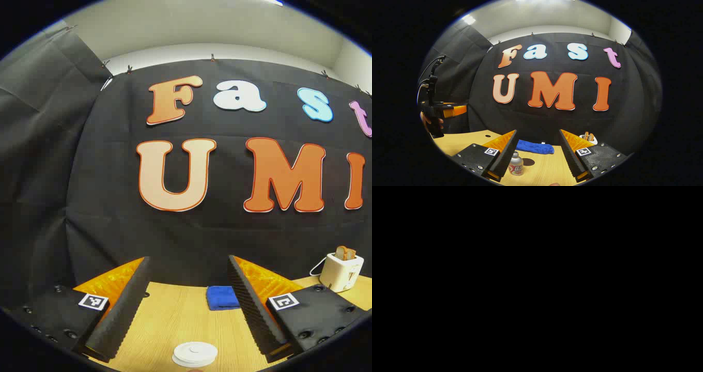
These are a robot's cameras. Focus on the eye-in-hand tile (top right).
### how far away is the spot at pixel x=541, y=128 from the camera in this shot
59.3 centimetres

### So how far away from us is the spot at pixel x=469, y=90 in this picture?
76.4 centimetres

### How far into the scene is the blue cloth at x=535, y=147, counting from the camera?
49.4 centimetres

### How far is it from the spot at pixel x=541, y=128 over to the blue cloth at x=535, y=147?
18.7 centimetres

